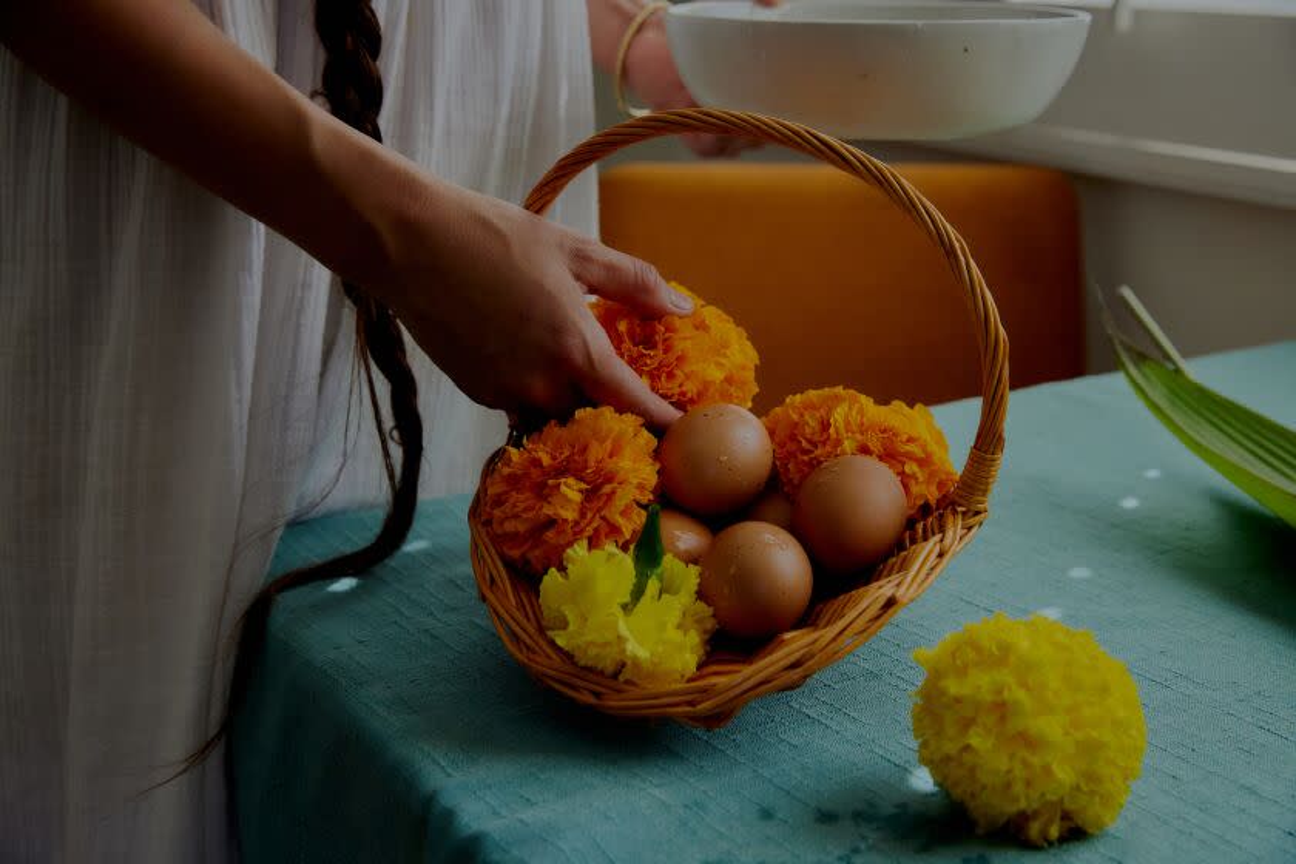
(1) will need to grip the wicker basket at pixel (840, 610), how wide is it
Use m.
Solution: about 0.203 m
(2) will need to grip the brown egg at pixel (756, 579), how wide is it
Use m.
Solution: about 0.046 m
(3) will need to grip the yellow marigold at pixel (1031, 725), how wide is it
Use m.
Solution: about 0.080 m
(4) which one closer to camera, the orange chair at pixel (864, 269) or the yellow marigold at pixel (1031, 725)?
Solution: the yellow marigold
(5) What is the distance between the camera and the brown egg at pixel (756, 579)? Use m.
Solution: about 0.809 m
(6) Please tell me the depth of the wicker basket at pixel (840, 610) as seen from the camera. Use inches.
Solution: about 32.0 in
